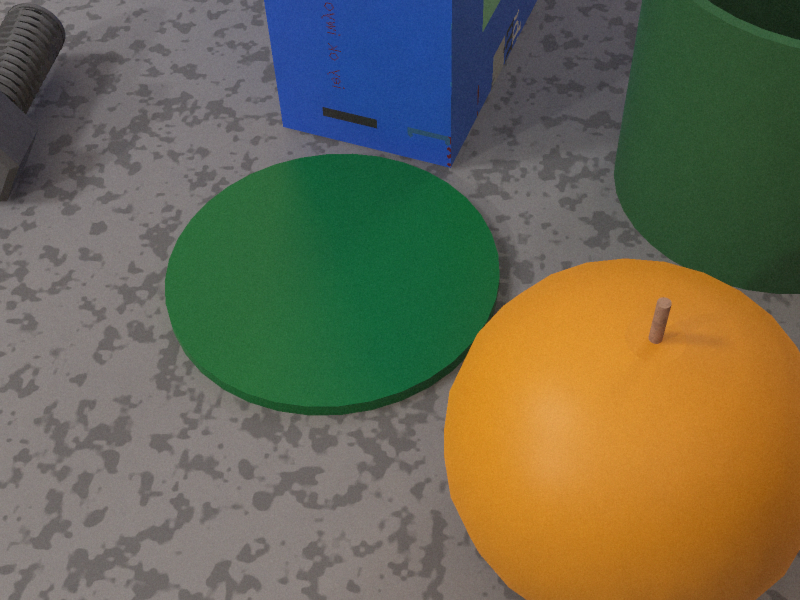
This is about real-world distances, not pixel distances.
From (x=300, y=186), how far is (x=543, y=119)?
8.2 centimetres

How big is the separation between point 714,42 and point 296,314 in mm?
125

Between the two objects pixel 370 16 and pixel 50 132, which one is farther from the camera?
pixel 50 132

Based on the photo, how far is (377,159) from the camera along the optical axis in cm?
32.3

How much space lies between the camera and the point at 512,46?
1.181 feet

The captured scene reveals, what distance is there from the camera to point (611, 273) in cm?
20.9

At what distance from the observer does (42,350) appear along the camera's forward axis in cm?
28.6

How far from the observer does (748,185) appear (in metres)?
0.265

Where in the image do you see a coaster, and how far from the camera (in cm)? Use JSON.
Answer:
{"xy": [332, 284], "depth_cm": 29.2}

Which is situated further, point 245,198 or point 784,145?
point 245,198

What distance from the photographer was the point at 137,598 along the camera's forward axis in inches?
9.44

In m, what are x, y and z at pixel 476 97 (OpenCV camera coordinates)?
(0.024, -0.063, 0.332)

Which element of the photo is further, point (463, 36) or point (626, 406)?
point (463, 36)

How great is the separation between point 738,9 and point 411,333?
141 mm

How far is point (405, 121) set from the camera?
1.040ft

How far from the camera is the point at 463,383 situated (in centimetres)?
21.2

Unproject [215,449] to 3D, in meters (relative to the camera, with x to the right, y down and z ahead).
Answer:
(-0.046, 0.037, 0.264)

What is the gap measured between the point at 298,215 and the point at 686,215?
4.28 inches
